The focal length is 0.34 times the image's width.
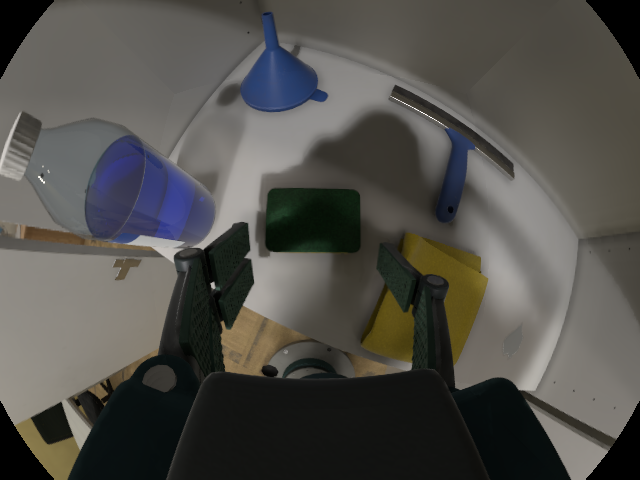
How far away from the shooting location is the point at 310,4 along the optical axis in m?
0.175

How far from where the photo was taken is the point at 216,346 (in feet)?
0.314

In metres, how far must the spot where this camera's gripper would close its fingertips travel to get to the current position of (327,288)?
0.072

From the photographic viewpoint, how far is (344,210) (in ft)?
0.693

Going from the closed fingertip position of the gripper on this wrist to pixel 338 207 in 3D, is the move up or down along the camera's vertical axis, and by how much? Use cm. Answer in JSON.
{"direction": "up", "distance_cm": 5.1}

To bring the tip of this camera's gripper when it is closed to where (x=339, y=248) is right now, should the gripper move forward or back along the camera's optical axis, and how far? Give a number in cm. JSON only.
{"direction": "forward", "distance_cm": 3.3}

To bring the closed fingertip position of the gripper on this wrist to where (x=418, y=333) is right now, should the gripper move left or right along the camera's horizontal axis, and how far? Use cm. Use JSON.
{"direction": "right", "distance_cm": 5.6}

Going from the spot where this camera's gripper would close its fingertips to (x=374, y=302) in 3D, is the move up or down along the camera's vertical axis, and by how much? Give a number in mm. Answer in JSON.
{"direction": "down", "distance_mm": 53}

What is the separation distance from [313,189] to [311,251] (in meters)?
0.062

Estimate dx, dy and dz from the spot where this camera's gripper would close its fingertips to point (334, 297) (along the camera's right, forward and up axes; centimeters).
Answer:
(2.1, 6.1, -4.5)

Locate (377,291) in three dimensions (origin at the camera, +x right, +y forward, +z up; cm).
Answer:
(6.6, 23.8, -5.9)

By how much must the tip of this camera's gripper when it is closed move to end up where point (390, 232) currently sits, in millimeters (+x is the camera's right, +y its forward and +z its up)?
(87, 69, 28)

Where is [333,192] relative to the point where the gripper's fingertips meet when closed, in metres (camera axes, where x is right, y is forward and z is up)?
(0.018, 0.038, 0.067)

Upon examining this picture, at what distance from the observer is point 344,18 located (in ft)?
0.617

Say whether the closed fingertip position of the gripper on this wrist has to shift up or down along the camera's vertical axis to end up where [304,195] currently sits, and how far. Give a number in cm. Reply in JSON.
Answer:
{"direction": "up", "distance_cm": 6.4}

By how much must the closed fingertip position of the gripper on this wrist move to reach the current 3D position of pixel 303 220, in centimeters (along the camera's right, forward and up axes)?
(-1.2, 3.4, 3.8)

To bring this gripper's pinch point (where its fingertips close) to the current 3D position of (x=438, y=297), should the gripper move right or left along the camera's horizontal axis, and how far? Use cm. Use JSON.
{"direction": "right", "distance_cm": 7.6}

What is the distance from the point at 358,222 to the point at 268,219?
89mm

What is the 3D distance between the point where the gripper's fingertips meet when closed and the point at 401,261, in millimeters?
69
